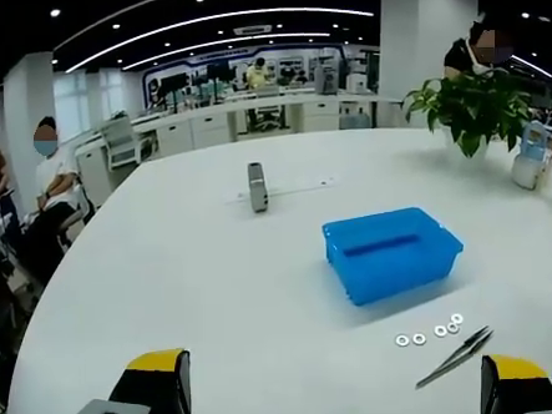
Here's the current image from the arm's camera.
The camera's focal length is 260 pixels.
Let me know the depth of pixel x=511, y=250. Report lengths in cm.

Approx. 31.7 centimetres

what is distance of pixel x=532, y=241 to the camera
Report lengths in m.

Approx. 0.321 metres

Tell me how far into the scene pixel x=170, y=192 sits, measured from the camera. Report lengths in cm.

Approx. 70.3 centimetres

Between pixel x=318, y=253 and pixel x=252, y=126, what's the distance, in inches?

Approx. 176.5 inches

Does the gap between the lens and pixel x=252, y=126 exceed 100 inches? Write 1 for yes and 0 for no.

1

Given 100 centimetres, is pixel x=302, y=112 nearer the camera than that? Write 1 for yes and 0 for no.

0

